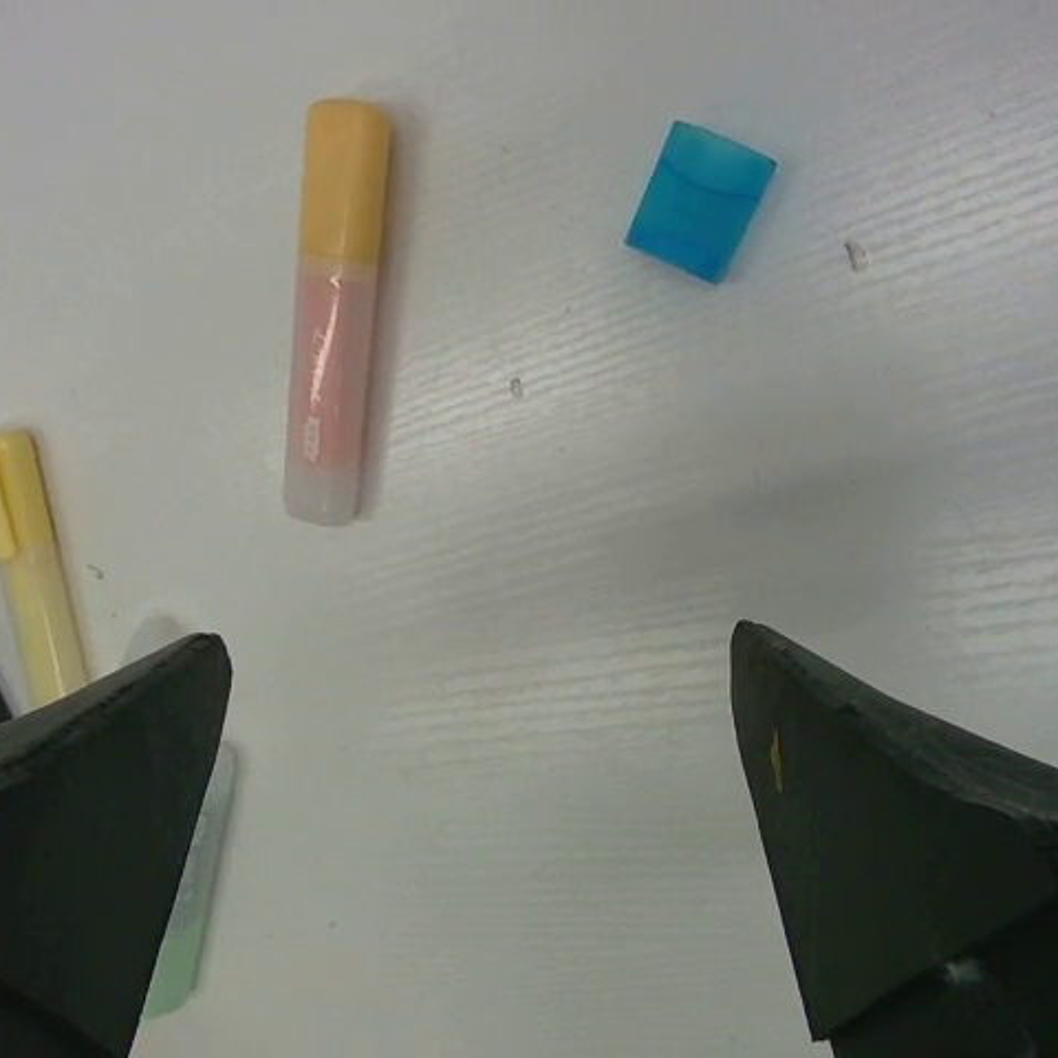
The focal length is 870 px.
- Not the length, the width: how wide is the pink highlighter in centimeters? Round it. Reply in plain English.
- The width across the pink highlighter works out to 2 centimeters.
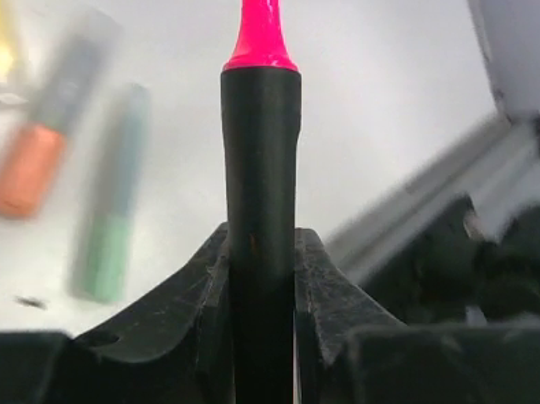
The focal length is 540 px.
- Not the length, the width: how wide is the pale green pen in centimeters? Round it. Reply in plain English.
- The width across the pale green pen works out to 2 centimeters.
